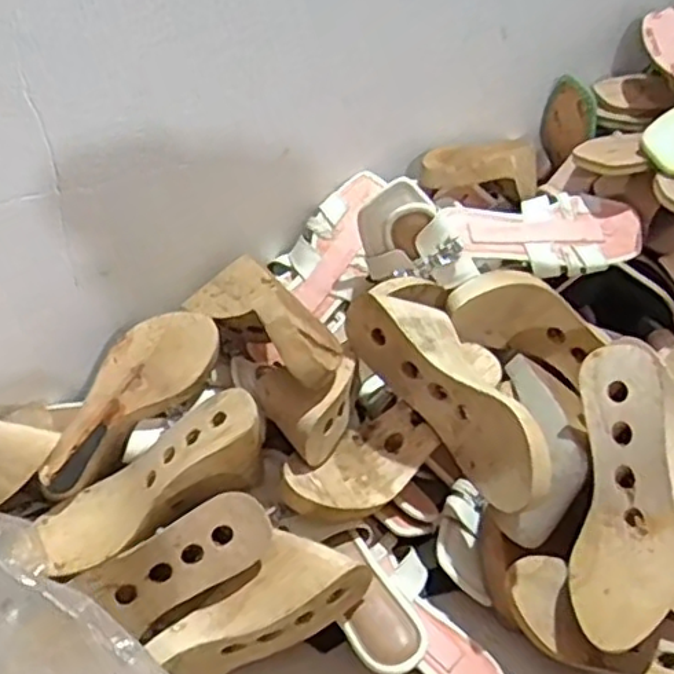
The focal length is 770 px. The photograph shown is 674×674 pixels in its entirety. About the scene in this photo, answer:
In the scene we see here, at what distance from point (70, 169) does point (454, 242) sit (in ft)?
1.158

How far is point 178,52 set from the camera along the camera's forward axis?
2.128 ft

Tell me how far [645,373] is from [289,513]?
1.019 ft

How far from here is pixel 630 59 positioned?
93.6 cm

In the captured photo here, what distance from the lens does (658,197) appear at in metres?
0.783

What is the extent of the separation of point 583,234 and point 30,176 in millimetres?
532

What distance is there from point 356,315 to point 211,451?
0.171 meters

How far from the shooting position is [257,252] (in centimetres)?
79.5

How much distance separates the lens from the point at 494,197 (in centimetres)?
88.7

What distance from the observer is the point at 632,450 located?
1.959 feet

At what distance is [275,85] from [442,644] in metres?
0.508

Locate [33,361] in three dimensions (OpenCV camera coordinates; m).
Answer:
(-0.285, 0.023, 0.732)

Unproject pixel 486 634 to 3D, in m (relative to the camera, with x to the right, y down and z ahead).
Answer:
(0.128, 0.255, 0.647)

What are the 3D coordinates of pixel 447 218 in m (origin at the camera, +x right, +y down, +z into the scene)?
(0.111, -0.118, 0.777)

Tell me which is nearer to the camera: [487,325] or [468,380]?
[468,380]

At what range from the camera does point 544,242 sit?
800mm

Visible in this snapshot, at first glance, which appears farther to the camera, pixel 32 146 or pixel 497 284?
pixel 497 284

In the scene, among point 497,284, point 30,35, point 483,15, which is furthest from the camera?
point 483,15

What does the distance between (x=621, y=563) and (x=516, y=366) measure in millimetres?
216

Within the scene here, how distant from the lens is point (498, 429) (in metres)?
0.617

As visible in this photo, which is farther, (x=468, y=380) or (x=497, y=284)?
(x=497, y=284)

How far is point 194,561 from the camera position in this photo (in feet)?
1.895

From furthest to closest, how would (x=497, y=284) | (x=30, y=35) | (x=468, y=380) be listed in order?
(x=497, y=284), (x=468, y=380), (x=30, y=35)
